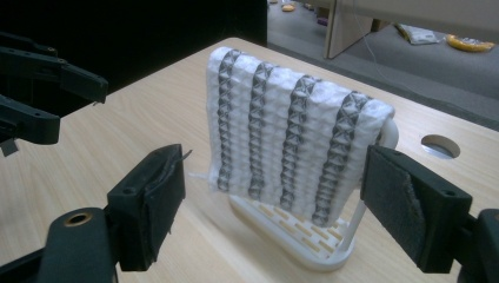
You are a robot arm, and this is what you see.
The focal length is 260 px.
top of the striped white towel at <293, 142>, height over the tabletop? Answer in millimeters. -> 196 millimeters
